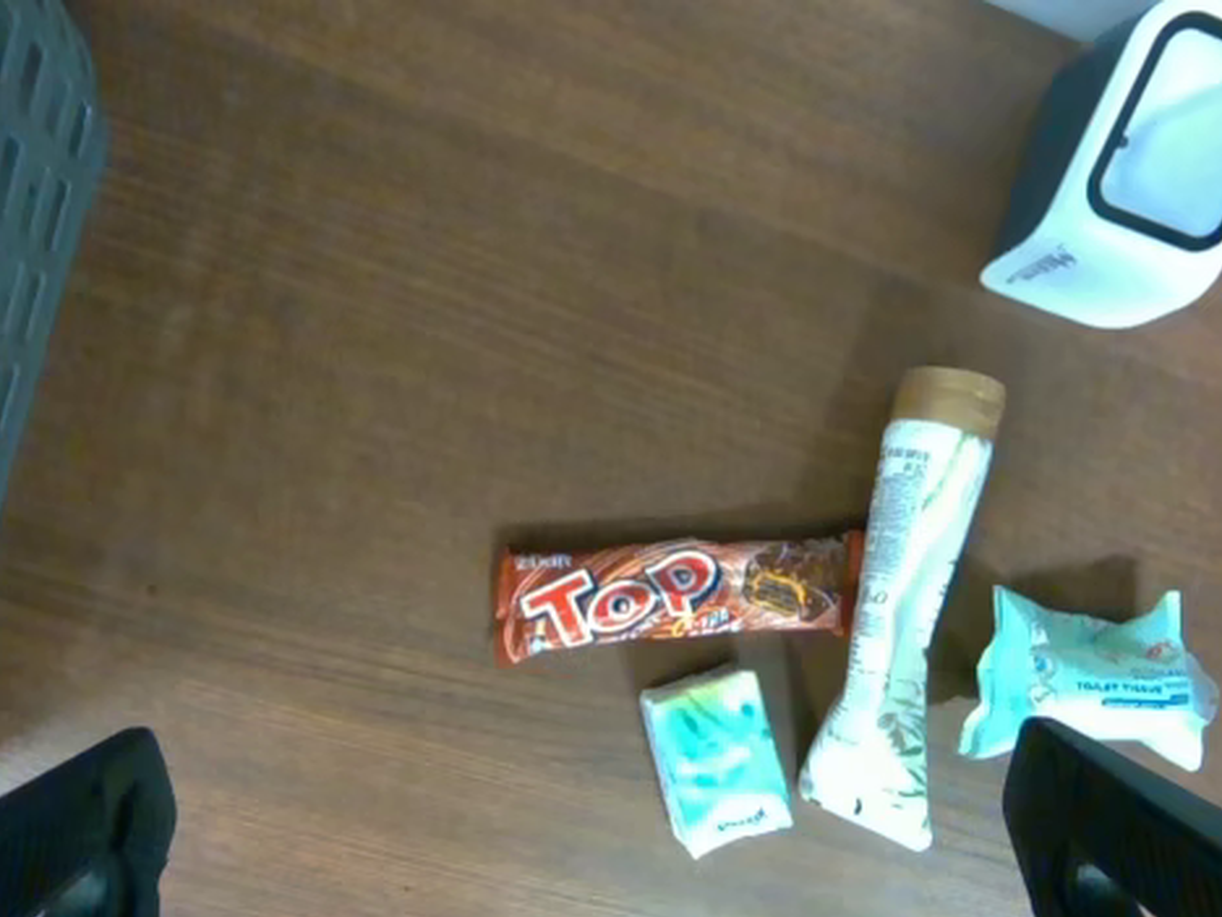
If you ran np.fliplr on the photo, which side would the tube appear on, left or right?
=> Left
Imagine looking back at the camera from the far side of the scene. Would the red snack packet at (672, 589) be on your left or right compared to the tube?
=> Right
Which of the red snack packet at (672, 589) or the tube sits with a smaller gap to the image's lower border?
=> The tube
